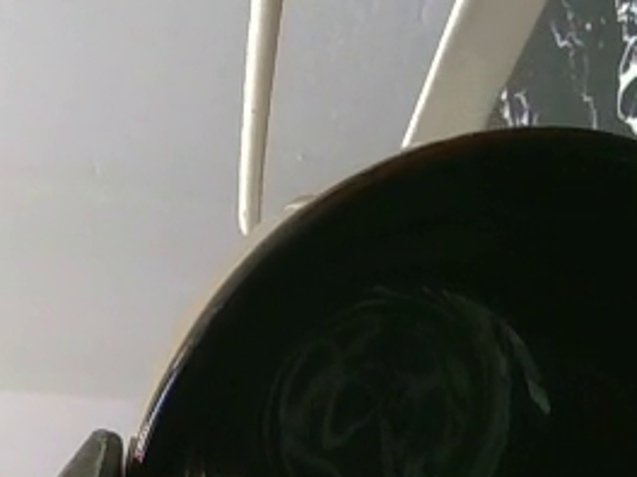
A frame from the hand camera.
Need the farther of the spot at [348, 225] and the spot at [191, 205] from the camera. Answer in a sentence.

The more distant is the spot at [191, 205].

Need the farther of the spot at [51, 172] and the spot at [92, 54] from the camera. Answer in a sentence.

The more distant is the spot at [51, 172].

How far does the camera sit from the spot at [8, 179] (centimeters)? Tell me briefly.

Roughly 68.1 centimetres.

What distance separates the spot at [68, 114] from the camera (centimeters)? Tell me briefly.

Around 61.7 centimetres.

I want to know how far the spot at [42, 152] is from the camera. Measure in centimeters. Tell me briefly.

65.2 centimetres from the camera.

how far between the spot at [8, 179] and the spot at [42, 152]
Measure in centimeters. Tell me briefly.

roughly 4.7 centimetres

How far apart, point to point, are the spot at [348, 225] and the spot at [68, 114] (centimeters)? Answer in a sentence.

My estimate is 50.4 centimetres.

